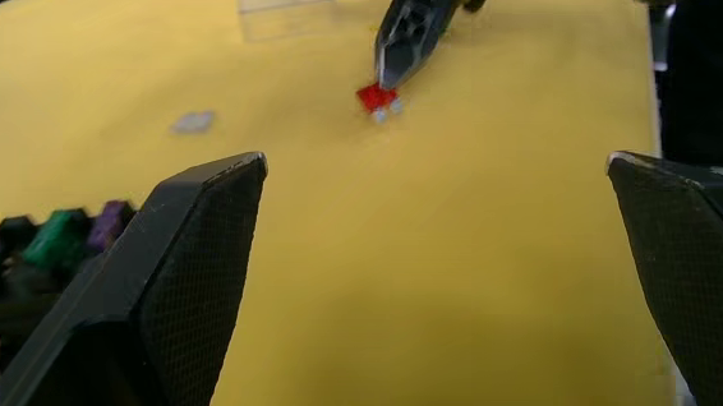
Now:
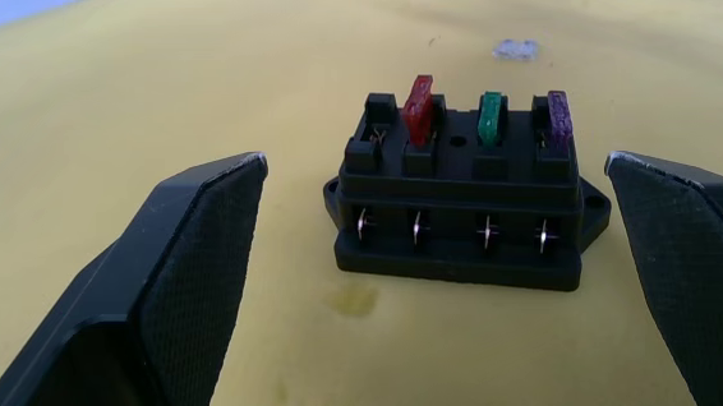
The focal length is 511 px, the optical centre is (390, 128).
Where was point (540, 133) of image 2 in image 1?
hidden
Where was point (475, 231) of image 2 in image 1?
hidden
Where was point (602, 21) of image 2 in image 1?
[275, 80]
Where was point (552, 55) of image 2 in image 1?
[225, 123]
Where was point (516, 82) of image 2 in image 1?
[187, 157]
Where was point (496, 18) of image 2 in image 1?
[183, 92]
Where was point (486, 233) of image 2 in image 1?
hidden
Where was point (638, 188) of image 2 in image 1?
on the gripper
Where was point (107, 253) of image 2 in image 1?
on the gripper
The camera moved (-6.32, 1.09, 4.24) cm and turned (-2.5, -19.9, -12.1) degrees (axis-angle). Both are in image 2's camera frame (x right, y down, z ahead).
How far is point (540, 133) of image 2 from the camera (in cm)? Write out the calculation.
In image 1: hidden, so can't triangulate
Depth ~ 14.6 cm
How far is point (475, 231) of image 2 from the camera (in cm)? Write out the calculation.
In image 1: hidden, so can't triangulate
Depth ~ 14.0 cm
